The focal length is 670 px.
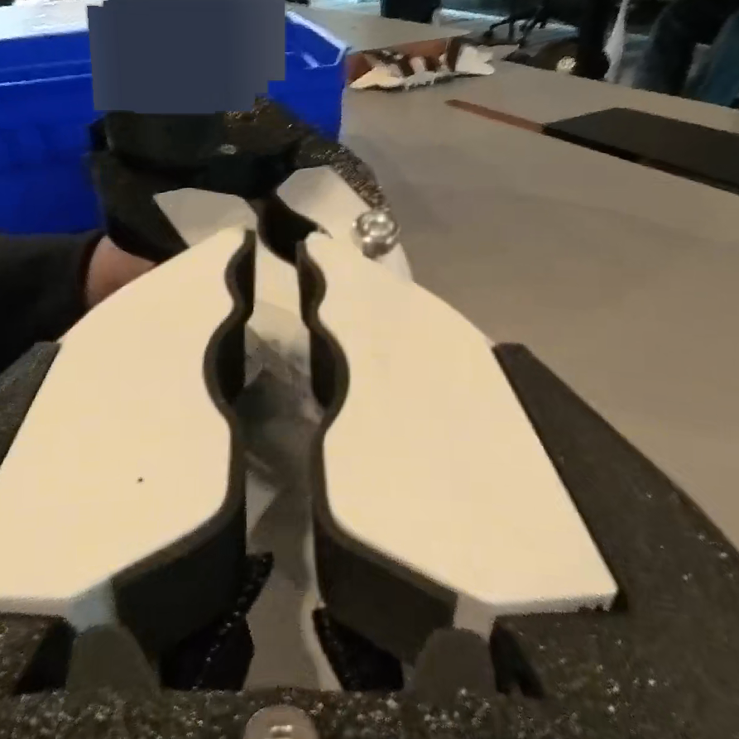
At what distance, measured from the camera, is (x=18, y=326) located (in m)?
0.252

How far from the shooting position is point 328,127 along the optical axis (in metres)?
0.413

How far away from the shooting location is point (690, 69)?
7.331 feet

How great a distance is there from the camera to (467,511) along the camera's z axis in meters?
0.075

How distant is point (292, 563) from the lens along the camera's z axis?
0.217 metres

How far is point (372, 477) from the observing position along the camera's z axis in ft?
0.253

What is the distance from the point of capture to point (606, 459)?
83 millimetres

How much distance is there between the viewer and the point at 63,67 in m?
0.509

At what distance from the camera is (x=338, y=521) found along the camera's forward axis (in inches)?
2.86
